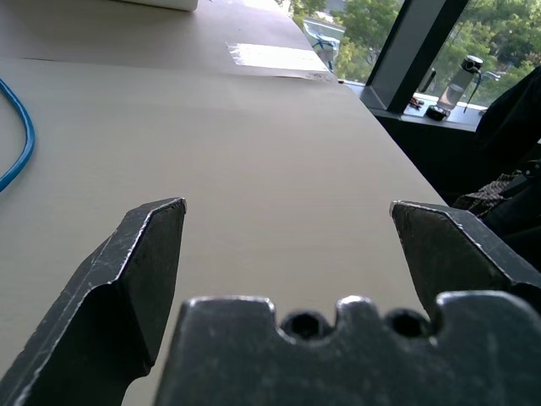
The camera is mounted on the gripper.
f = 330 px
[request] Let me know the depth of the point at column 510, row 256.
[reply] approximately 2.5 inches
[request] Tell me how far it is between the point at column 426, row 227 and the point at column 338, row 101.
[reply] approximately 12.8 inches
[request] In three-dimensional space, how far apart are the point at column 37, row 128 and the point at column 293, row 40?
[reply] approximately 15.4 inches
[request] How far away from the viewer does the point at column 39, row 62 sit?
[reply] approximately 11.6 inches
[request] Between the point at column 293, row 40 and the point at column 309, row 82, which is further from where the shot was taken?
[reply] the point at column 293, row 40
